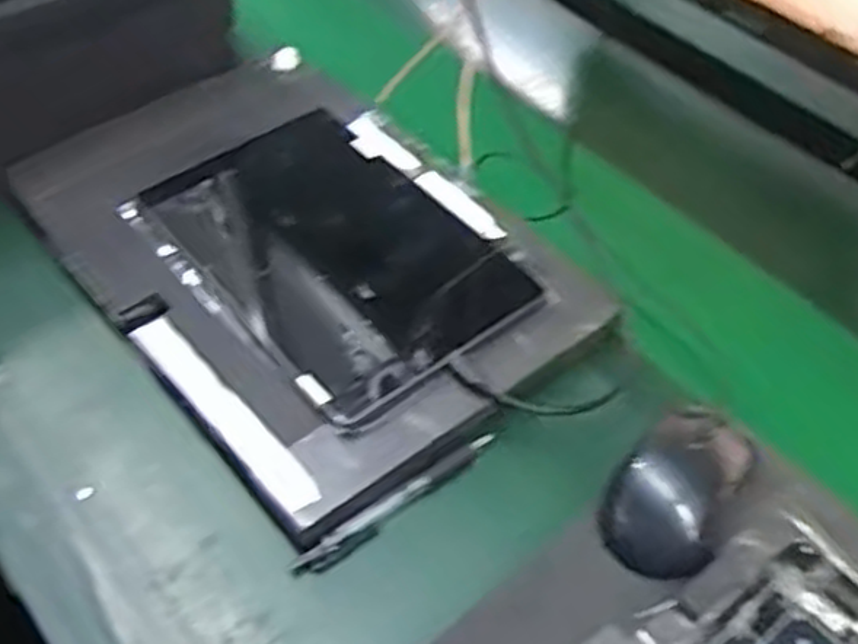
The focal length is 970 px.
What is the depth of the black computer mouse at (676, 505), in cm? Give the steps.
Edges: (710, 411), (639, 574)
True span ≈ 9.6 cm
Span in pixels = √((710 - 639)² + (574 - 411)²) = 178 px
Distance from the camera = focal length × true span / span in pixels = 970 × 9.6 / 178 = 52.3 cm
